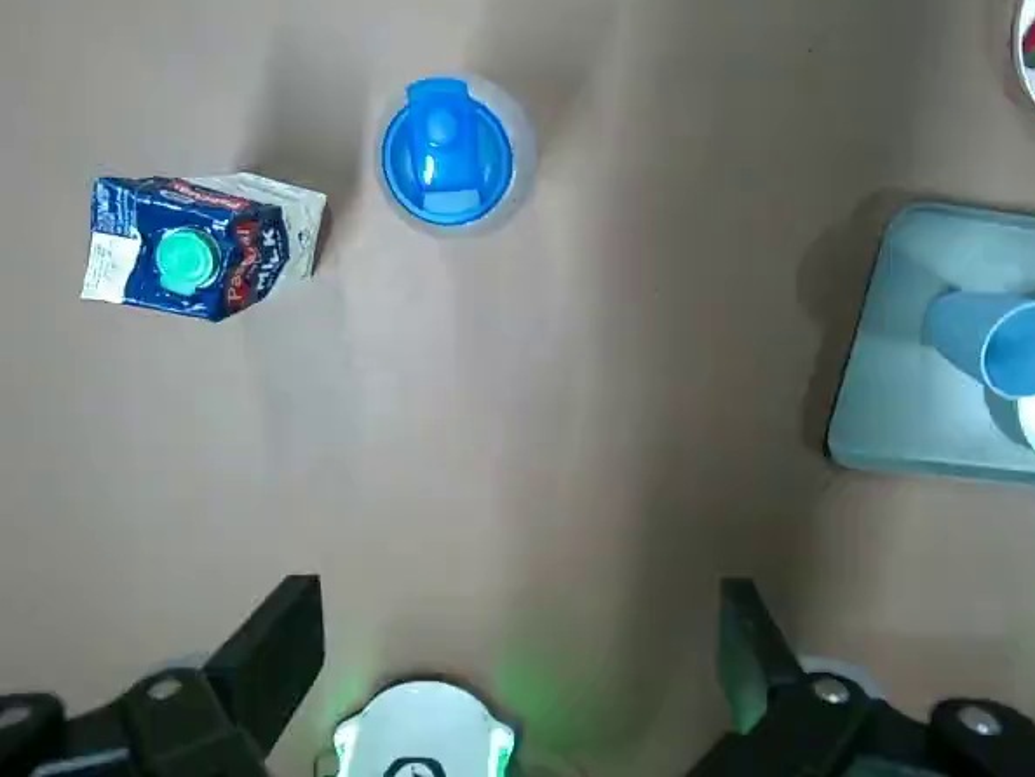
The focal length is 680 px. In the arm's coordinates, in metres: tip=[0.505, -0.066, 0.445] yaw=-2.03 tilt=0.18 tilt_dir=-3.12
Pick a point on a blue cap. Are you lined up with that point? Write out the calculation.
Blue cap: at (446, 148)
Where the gripper would land: (516, 282)
Error right in the picture ~ -0.030 m
Error up in the picture ~ 0.103 m
Picture right, in the arm's axes = (cos(yaw), sin(yaw)) = (cos(-2.03), sin(-2.03)) = (-0.443, -0.896)
Picture up, in the arm's axes = (-sin(yaw), cos(yaw)) = (0.896, -0.443)
Move = error right * picture right + error up * picture up = -0.030 * (-0.443, -0.896) + 0.103 * (0.896, -0.443) = (0.106, -0.019) m
Goal = tip + move = (0.505, -0.066) + (0.106, -0.019) = (0.611, -0.085) m
Length of the move = sqrt(0.106**2 + (-0.019)**2) = 0.108 m
Lined up (within 0.02 m)? 0.108 >= 0.02, so no
